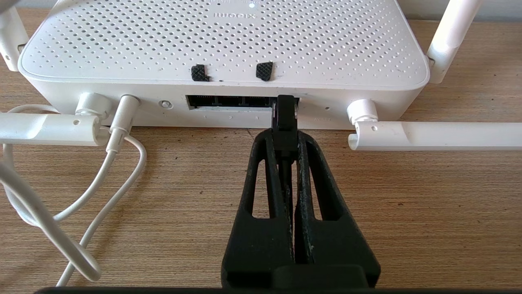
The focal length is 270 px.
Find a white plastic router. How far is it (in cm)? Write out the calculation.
Position in the image: (115, 48)
Edges: (23, 74), (444, 74)
Apparent size = 444 - 23 = 421 px
Physical size ~ 21.5 cm
Distance from the camera = focal length * physical size / apparent size = 270 * 21.5 / 421 = 13.8 cm
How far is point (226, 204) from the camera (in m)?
0.126
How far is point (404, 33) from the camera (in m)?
0.142
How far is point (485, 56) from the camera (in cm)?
19.2
